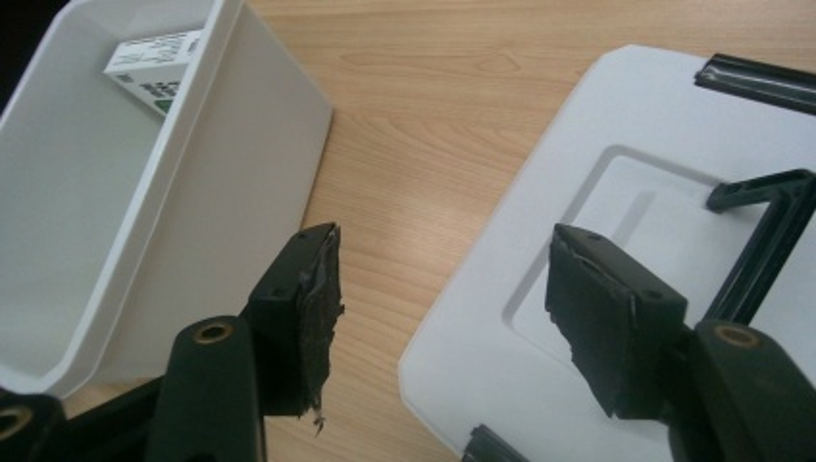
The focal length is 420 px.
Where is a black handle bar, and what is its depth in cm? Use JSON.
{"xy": [768, 222], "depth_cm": 14.9}
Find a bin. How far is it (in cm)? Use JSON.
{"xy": [145, 193], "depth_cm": 18.8}
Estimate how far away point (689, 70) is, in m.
0.215
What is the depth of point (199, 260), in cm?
22.6
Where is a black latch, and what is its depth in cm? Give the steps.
Pixel: (761, 81)
Edges: (754, 98), (762, 65)
Size in the image = √((762 - 754)² + (98 - 65)²) = 34 px
True size ≈ 1.7 cm
Depth = focal length · true size / size in the image = 420 · 1.7 / 34 = 21.0 cm
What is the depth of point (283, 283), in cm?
7.4
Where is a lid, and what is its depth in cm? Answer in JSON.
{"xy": [578, 164], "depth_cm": 22.0}
